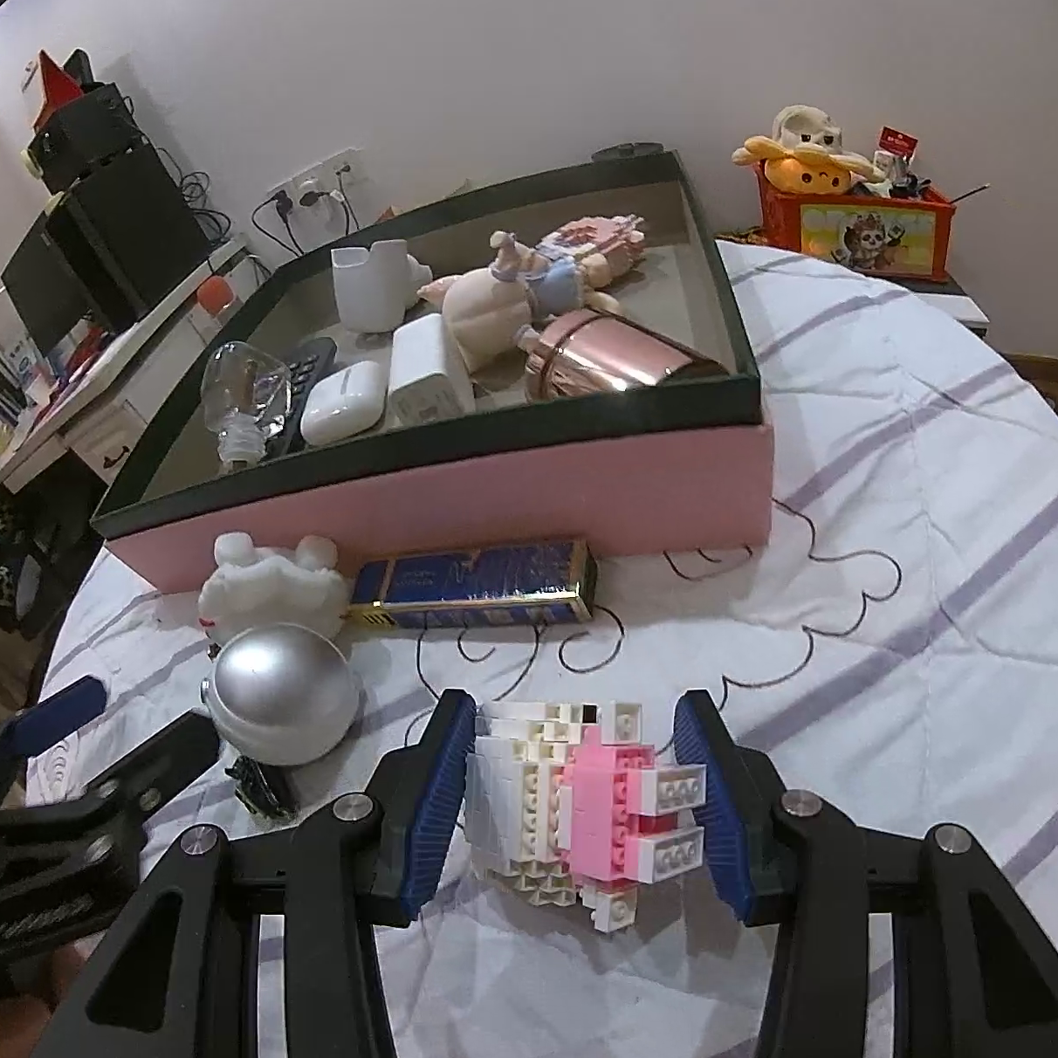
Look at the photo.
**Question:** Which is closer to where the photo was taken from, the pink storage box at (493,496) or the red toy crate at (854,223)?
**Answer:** the pink storage box

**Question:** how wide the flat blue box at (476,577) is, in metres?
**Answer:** about 0.022 metres

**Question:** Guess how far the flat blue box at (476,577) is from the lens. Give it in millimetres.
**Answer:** about 156 millimetres

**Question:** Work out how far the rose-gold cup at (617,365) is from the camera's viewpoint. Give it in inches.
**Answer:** about 5.5 inches

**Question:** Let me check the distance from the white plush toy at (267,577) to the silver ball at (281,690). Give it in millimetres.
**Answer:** about 35 millimetres

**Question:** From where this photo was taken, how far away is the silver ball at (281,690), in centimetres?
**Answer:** about 12.7 centimetres

